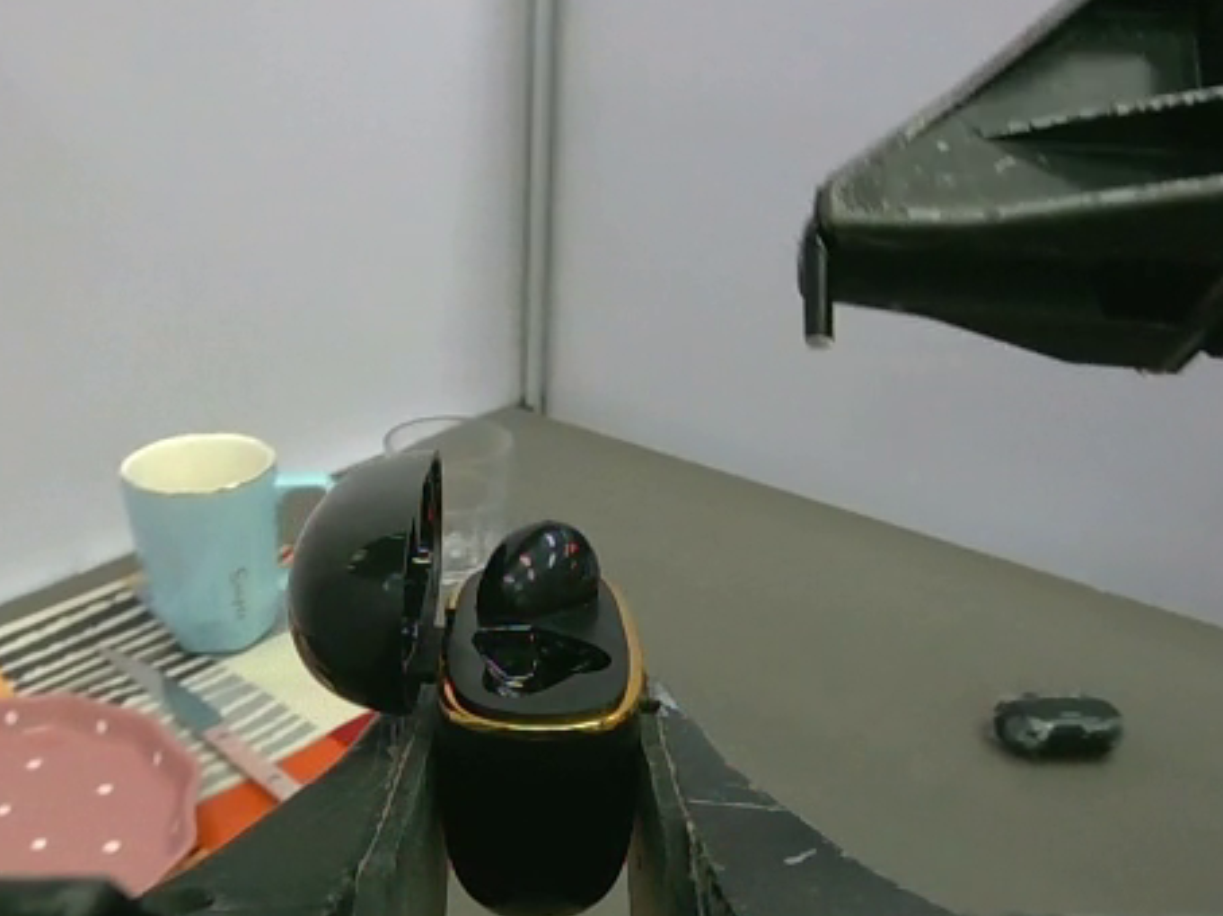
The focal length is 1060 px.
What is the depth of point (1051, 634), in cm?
65.9
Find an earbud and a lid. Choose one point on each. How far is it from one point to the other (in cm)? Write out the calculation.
Earbud: at (540, 569), depth ~ 13.2 cm
Lid: at (367, 553), depth ~ 10.7 cm
Difference in the image plane ~ 1.8 cm
Depth difference = 13.2 - 10.7 = 2.5 cm
Straight-line distance = sqrt(difference in the image plane**2 + depth difference**2) = sqrt(1.8**2 + 2.5**2) = 3.1 cm
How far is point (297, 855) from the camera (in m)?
0.085
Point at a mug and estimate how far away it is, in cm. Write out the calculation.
Position in the image: (206, 494)
Edges: (166, 624), (241, 436)
Apparent span = sqrt((241 - 166)**2 + (624 - 436)**2) = 202 px
Real span ~ 11.5 cm
Distance from the camera = focal length * real span / apparent span = 1060 * 11.5 / 202 = 60.3 cm
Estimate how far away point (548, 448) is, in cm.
90.9
